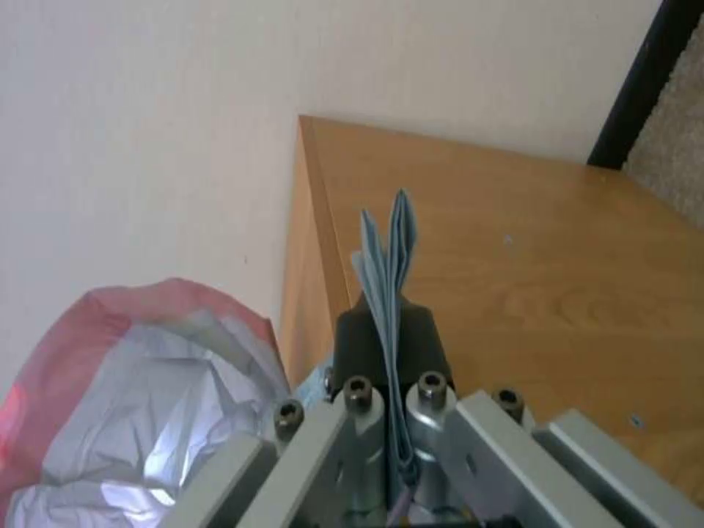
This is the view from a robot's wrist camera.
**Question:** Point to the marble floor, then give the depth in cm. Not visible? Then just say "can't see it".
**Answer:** can't see it

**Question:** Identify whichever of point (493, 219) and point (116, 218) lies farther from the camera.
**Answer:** Point (116, 218) is the more distant one.

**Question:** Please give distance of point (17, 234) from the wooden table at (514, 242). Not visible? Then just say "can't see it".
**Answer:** 52.3 centimetres

